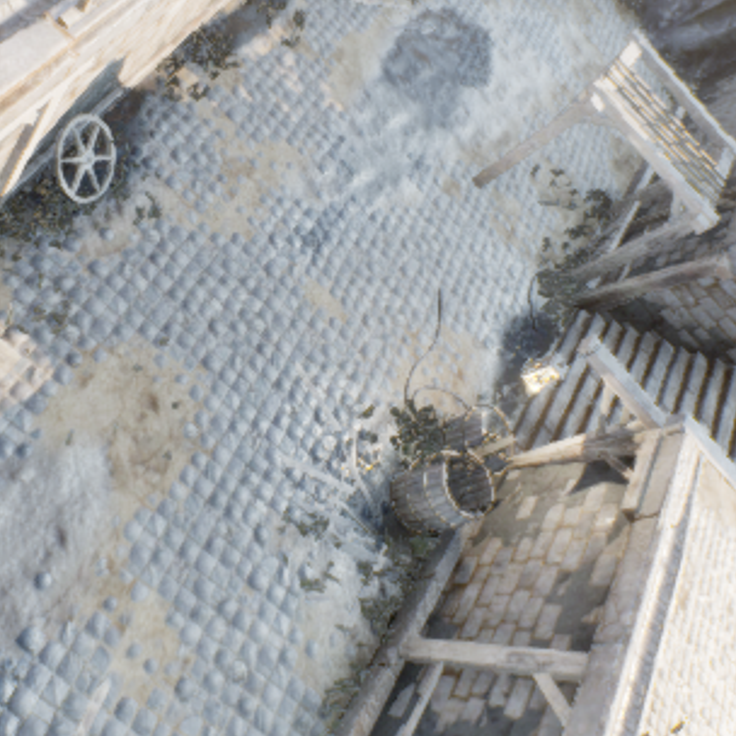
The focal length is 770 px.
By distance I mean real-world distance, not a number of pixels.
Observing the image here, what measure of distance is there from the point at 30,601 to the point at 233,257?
5.41m

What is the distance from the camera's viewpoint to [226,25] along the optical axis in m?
12.9

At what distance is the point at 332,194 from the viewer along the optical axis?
13107 mm

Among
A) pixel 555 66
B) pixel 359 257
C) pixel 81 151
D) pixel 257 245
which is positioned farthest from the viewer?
pixel 555 66

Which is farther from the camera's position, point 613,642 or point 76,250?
point 76,250

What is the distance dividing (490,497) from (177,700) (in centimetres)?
488

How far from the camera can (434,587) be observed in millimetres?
11178

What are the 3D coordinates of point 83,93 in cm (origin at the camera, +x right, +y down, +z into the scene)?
(-352, -340, 883)

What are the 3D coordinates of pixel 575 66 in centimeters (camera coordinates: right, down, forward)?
(533, -797, 2035)

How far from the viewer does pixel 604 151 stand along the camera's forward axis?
1952 cm

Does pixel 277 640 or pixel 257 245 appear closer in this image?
pixel 277 640

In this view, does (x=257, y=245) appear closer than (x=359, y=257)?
Yes

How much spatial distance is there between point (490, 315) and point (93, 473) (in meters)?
8.07

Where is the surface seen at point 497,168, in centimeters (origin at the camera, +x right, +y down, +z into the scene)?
(246, -398, 1528)

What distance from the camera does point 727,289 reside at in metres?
14.5

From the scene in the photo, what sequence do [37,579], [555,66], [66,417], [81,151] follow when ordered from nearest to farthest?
[37,579] → [66,417] → [81,151] → [555,66]

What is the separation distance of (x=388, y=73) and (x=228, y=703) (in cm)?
1166

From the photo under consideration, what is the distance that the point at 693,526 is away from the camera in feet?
33.4

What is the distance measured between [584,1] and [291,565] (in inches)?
755

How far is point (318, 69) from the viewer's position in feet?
46.0

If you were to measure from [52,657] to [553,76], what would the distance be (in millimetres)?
17224

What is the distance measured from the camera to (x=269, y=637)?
9.83 m

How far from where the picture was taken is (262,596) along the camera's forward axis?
9.93 meters
